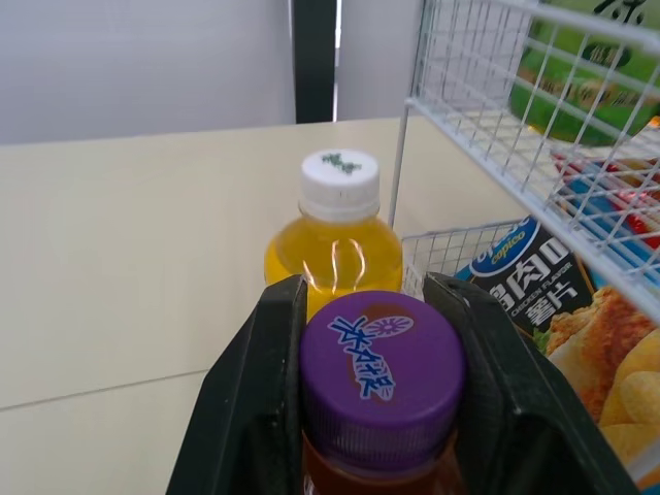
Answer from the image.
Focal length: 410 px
real distance pixel [340, 440] to pixel [131, 396]: 0.216 m
sensor-to-purple cap at pixel [381, 361] distance: 0.070 m
line length pixel [324, 51] to the purple cap at pixel [381, 361]: 0.664 m
lens-to-pixel [364, 59] distance: 0.701 m
pixel [131, 396] vs pixel [274, 373] farther: pixel [131, 396]
lens-to-pixel [324, 51] distance: 0.643 m
